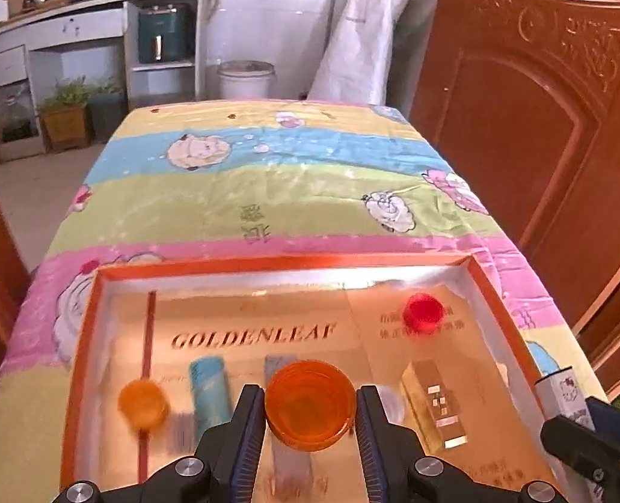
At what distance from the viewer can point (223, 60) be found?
1804 mm

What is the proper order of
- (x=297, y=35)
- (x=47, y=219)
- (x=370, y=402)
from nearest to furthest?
(x=370, y=402), (x=47, y=219), (x=297, y=35)

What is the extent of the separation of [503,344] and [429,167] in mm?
305

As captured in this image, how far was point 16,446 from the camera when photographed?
0.16 meters

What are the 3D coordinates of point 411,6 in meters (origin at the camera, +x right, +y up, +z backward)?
(0.408, 1.037, -1.263)

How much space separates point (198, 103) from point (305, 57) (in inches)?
61.23

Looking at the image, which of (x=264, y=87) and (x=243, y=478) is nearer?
(x=243, y=478)

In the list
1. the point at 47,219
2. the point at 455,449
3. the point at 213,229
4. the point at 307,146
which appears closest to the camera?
the point at 455,449

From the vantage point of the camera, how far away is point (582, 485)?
0.359 ft

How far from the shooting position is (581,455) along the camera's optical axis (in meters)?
0.10

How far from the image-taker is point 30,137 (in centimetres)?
142.9

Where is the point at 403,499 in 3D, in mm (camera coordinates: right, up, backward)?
(21, -53, -65)

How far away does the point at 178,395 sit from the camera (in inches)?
8.08

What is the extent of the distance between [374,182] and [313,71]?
1.80 meters

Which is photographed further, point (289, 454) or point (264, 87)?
point (264, 87)

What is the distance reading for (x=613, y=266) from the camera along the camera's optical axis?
1.568 feet

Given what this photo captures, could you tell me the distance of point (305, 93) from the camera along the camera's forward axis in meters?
2.00

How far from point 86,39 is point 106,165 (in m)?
1.35

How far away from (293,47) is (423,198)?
180.8 cm

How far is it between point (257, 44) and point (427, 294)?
1.95m

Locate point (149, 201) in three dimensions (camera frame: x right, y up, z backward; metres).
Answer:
(-0.166, 0.055, -0.360)

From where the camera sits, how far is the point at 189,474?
0.230 feet

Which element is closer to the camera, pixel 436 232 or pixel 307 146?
pixel 436 232
